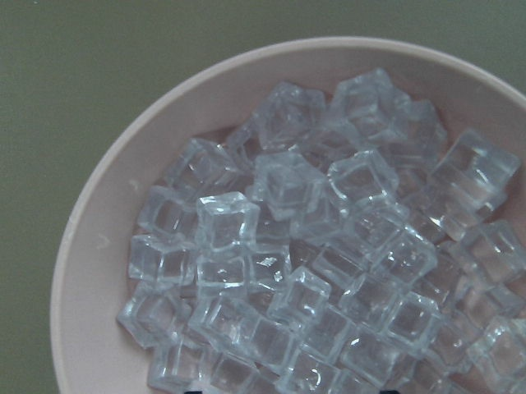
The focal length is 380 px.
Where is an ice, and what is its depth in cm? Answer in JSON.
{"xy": [227, 215], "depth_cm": 17.6}
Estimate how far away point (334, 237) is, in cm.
18.0
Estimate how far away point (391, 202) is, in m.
0.170
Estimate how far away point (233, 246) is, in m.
0.178
